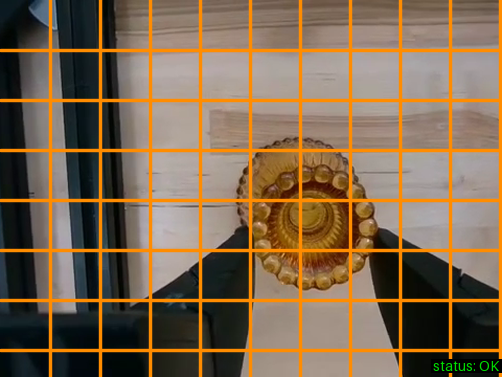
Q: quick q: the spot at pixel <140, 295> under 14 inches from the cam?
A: Yes
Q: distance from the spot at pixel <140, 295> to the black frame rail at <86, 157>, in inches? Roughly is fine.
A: 3 inches
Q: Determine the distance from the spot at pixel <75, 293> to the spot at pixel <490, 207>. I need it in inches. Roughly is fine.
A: 9 inches
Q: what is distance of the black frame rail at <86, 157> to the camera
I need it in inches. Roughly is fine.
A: 7 inches
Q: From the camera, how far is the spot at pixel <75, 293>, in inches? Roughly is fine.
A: 7 inches
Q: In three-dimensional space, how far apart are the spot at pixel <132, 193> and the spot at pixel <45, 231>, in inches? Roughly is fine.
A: 2 inches
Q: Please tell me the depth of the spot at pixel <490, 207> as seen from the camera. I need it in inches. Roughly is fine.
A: 7 inches
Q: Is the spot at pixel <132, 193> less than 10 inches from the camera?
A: Yes
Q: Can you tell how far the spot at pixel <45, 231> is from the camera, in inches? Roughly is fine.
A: 8 inches
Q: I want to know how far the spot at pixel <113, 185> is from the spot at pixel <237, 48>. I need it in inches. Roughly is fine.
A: 4 inches
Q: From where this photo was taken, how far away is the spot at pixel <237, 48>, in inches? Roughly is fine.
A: 7 inches
